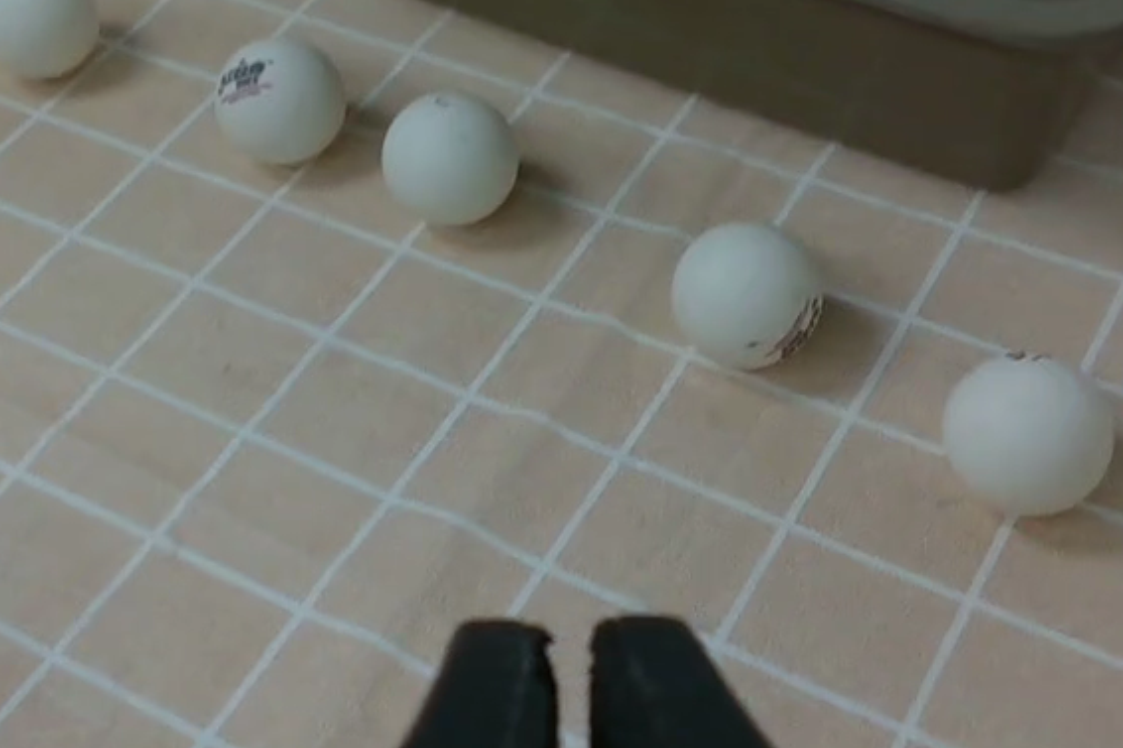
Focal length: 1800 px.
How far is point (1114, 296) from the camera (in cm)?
49.6
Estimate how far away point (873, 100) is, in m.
0.52
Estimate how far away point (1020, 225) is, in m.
0.52
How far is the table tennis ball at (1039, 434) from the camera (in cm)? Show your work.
True span: about 3.9 cm
Edge pixels: (943, 434), (1114, 434)
Span in pixels = 1114 - 943 = 171 px
Depth = focal length * true span / span in pixels = 1800 * 3.9 / 171 = 41.1 cm
